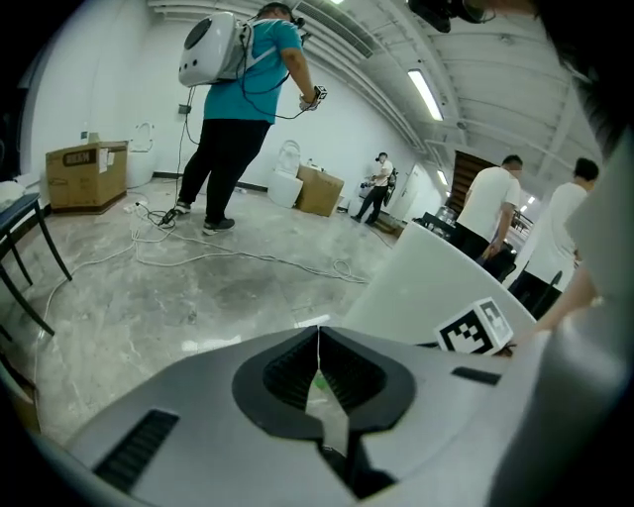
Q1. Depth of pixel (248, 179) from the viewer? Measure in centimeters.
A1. approx. 226.6 centimeters

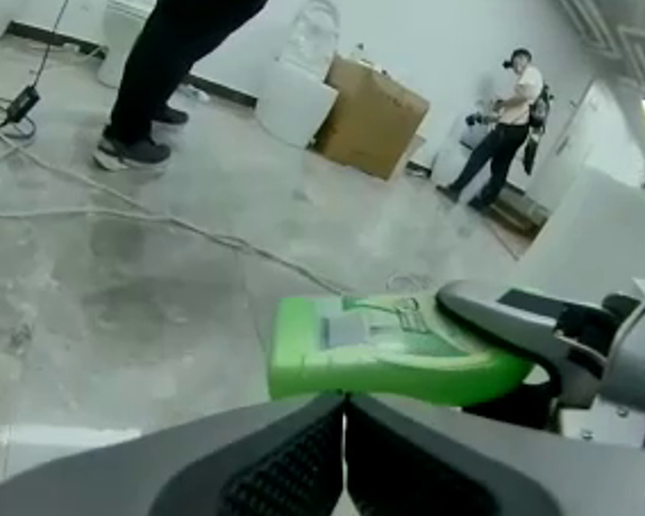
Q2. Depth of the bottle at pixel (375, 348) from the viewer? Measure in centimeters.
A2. approx. 17.9 centimeters

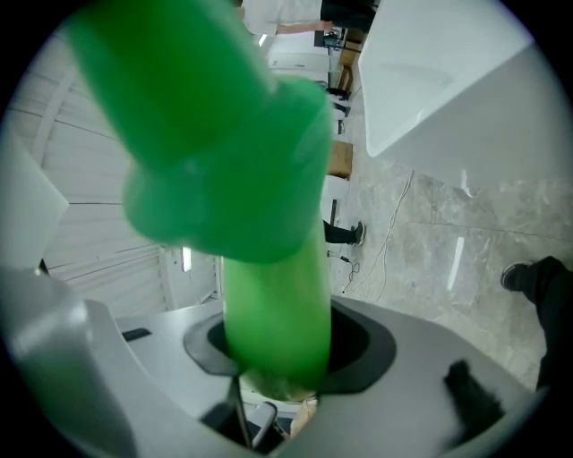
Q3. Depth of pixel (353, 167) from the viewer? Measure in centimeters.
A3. approx. 206.6 centimeters

